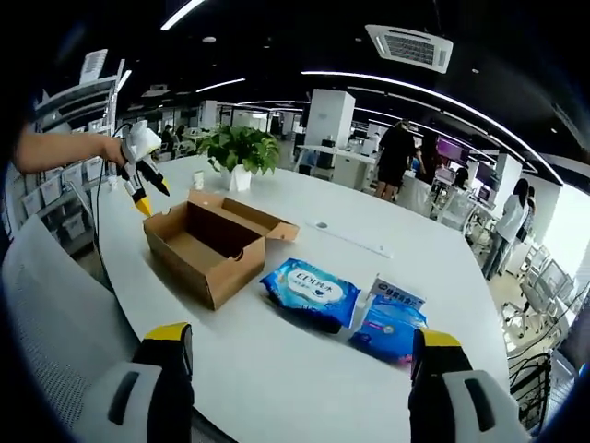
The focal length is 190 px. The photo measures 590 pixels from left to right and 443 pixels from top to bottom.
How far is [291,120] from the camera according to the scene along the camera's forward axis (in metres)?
5.31

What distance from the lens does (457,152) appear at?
2.19 m

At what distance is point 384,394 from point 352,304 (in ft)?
0.57

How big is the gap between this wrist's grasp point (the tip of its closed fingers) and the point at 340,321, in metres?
0.19

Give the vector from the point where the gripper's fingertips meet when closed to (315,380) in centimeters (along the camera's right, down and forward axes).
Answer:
(0.8, 15.7, 10.6)

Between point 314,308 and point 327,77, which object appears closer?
point 314,308

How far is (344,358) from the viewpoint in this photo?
0.27m

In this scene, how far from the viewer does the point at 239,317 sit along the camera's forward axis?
12.41 inches

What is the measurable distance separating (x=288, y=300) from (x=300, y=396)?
16.5 centimetres

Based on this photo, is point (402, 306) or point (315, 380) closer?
point (315, 380)

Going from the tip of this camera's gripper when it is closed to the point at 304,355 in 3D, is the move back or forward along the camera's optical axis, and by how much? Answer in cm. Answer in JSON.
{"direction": "forward", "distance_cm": 14.3}

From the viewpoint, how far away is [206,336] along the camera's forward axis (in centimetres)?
26.5

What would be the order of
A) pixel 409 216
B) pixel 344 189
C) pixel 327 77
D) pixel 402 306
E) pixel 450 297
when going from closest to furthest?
pixel 402 306, pixel 450 297, pixel 409 216, pixel 344 189, pixel 327 77

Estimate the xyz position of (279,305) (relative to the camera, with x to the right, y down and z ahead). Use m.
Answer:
(-0.042, 0.122, 0.340)

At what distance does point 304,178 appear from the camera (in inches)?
47.11

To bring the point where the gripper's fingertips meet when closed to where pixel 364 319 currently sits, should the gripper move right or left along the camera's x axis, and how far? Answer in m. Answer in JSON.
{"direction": "right", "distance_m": 0.090}

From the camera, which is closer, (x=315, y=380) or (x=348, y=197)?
(x=315, y=380)

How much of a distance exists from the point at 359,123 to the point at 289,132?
7.643 feet

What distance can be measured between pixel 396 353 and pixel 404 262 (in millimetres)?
345

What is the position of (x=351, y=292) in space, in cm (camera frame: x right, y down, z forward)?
(9.2, 10.1, 35.0)

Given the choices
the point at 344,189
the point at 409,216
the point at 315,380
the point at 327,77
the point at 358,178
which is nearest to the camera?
the point at 315,380

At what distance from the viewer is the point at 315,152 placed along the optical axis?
4308 millimetres

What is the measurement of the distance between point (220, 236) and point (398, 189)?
2978 mm

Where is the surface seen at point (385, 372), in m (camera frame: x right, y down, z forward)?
(0.138, 0.224, 0.247)

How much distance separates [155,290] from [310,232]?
0.47 metres

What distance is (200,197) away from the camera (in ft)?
1.72

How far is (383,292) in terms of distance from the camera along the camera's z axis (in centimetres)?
36.5
